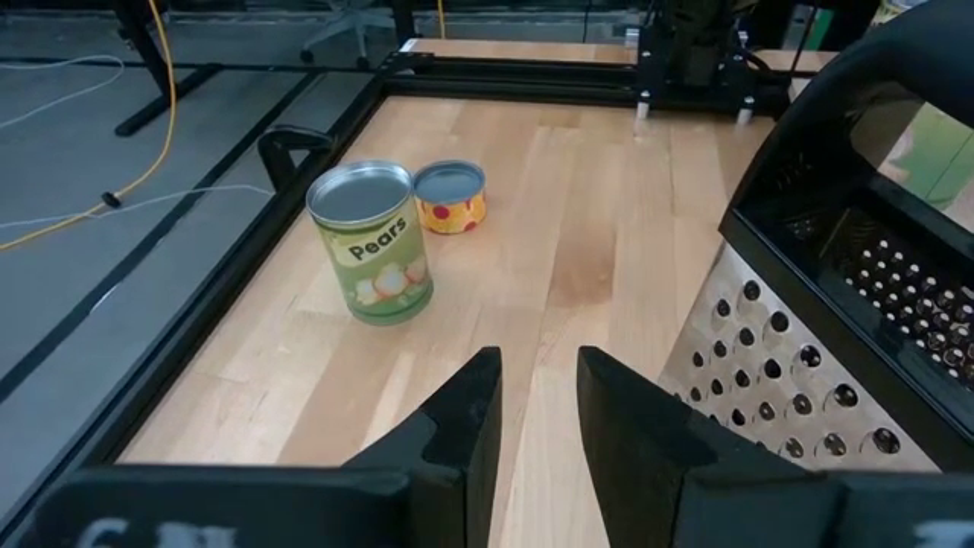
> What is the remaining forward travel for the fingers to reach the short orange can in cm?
33.0
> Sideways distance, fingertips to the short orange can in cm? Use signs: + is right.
-4.9
